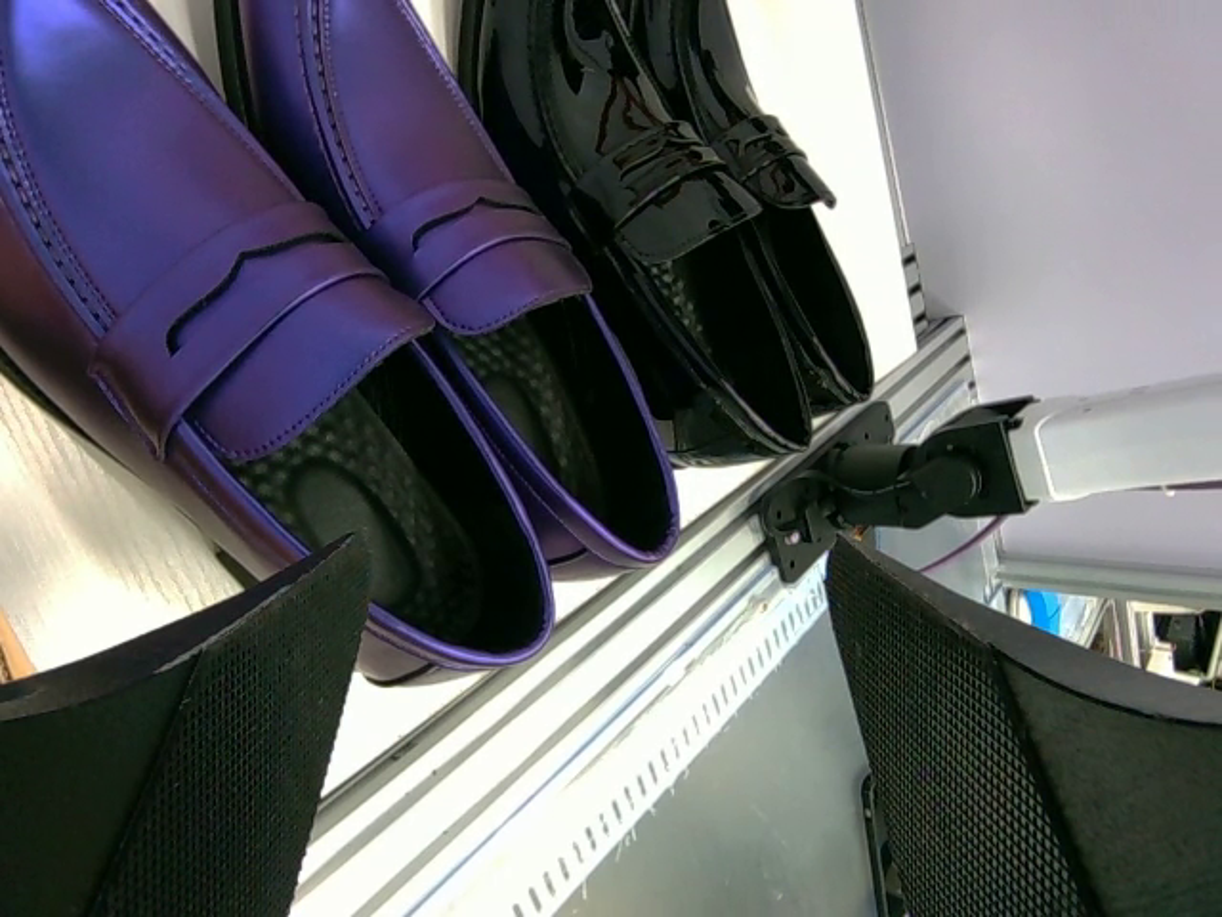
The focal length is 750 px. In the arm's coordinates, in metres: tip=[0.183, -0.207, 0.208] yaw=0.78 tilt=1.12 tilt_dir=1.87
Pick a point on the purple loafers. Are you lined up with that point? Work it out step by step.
Purple loafers: at (249, 323)
Going straight down, the gripper lands at: (288, 530)
Offset right in the picture ≈ -0.030 m
Offset up in the picture ≈ 0.061 m
Picture right, in the arm's axes = (cos(yaw), sin(yaw)) = (cos(0.78), sin(0.78)) = (0.711, 0.703)
Picture up, in the arm's axes = (-sin(yaw), cos(yaw)) = (-0.703, 0.711)
Move = offset right × picture right + offset up × picture up = -0.030 × (0.711, 0.703) + 0.061 × (-0.703, 0.711) = (-0.064, 0.022) m
Goal = tip + move = (0.183, -0.207) + (-0.064, 0.022) = (0.119, -0.185) m
Distance to move = √((-0.064)² + 0.022²) = 0.068 m
Lined up (within 0.02 m)? 0.068 ≥ 0.02, so no
